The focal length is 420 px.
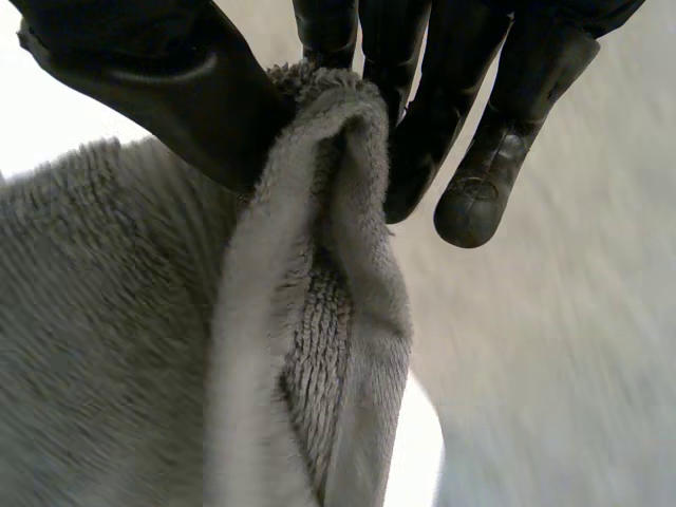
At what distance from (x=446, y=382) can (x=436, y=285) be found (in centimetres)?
15.6

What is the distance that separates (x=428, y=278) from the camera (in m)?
0.619

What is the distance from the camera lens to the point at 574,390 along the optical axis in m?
0.580

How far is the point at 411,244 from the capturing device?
0.618 meters

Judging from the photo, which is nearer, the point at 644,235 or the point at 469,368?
the point at 644,235

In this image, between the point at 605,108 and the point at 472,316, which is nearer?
the point at 605,108

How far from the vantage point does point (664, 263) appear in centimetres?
51.2

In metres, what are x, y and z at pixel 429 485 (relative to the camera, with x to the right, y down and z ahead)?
(0.130, 0.321, 0.563)

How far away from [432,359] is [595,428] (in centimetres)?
23.8

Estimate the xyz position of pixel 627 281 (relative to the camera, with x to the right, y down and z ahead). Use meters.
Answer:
(0.378, 0.041, 0.530)

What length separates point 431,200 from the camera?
0.595 metres

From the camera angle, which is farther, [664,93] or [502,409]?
[502,409]

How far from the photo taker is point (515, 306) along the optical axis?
0.585 metres

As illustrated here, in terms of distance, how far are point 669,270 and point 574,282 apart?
0.106 metres

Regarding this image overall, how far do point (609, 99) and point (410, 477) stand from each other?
1.720ft

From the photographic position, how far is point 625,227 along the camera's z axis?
0.519 meters

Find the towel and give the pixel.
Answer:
(307, 318)

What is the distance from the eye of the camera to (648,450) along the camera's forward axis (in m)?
0.561
